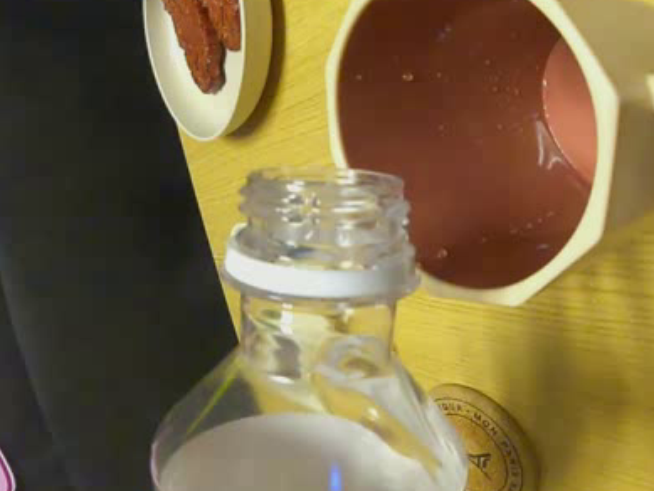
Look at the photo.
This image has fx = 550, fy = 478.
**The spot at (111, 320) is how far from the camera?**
62.2 centimetres.

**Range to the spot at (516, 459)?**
26.2 centimetres.

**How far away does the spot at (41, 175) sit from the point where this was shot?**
61.1 centimetres.

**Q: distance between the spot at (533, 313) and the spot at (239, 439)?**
20.1 centimetres.

